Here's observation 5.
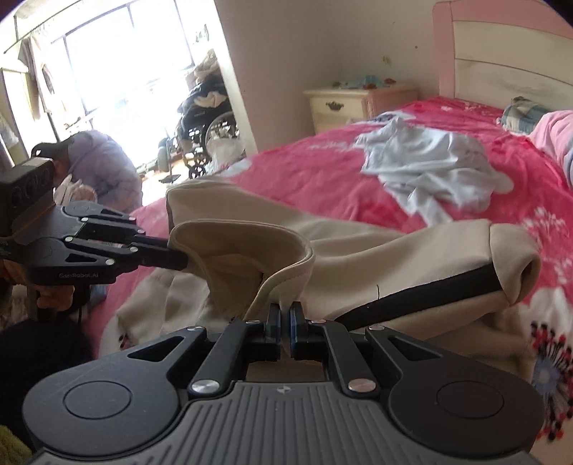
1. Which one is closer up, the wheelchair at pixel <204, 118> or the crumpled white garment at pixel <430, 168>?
crumpled white garment
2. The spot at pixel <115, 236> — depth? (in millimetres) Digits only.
213
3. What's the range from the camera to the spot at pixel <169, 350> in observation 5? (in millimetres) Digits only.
72
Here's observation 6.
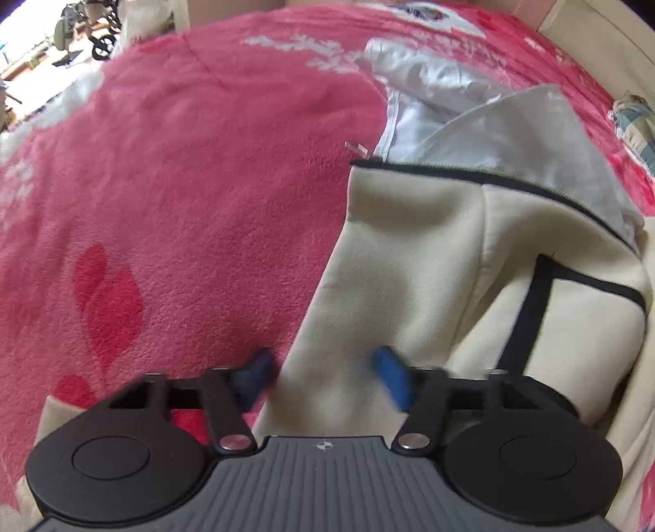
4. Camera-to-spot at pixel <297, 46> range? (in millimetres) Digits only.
228
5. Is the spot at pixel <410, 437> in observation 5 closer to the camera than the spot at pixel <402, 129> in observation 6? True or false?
true
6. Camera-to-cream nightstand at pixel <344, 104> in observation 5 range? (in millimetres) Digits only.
1175
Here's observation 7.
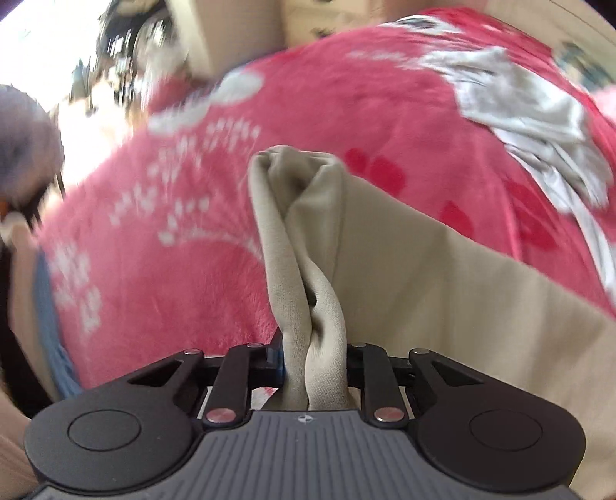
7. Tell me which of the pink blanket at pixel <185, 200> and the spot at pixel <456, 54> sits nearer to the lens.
pink blanket at pixel <185, 200>
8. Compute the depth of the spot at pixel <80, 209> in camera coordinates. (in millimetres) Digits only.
267
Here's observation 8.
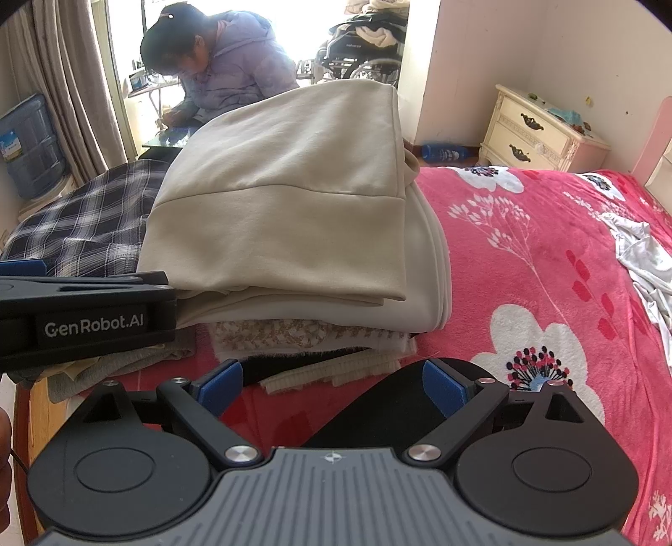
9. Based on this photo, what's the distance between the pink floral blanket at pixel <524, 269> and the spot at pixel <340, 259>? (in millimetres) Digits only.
365
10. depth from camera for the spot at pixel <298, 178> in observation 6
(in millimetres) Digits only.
170
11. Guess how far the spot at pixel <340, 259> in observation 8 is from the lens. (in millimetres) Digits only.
208
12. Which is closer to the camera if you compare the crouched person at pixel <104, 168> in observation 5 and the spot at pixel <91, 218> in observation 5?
spot at pixel <91, 218> in observation 5
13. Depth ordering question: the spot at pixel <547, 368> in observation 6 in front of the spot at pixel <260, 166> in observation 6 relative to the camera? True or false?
true
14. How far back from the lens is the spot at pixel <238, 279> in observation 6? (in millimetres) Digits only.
145
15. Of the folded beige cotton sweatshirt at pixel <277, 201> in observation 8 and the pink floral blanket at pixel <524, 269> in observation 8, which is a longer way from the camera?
pink floral blanket
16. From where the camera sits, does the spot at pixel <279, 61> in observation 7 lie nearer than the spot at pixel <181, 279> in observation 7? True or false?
false
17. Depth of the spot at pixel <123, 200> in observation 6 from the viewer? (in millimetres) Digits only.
150
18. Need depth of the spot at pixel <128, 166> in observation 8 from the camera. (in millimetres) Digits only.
311
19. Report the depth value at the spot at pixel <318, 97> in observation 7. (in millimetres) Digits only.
321
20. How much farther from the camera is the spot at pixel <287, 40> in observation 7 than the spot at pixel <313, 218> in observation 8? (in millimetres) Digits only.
859
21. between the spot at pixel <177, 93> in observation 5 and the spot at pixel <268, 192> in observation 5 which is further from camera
spot at pixel <177, 93> in observation 5
